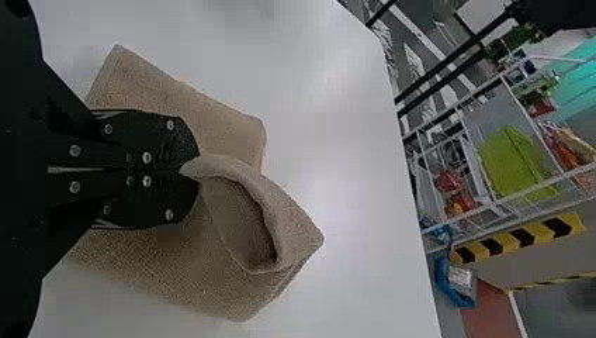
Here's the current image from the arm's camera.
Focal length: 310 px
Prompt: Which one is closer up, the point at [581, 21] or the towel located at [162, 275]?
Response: That would be the towel located at [162, 275].

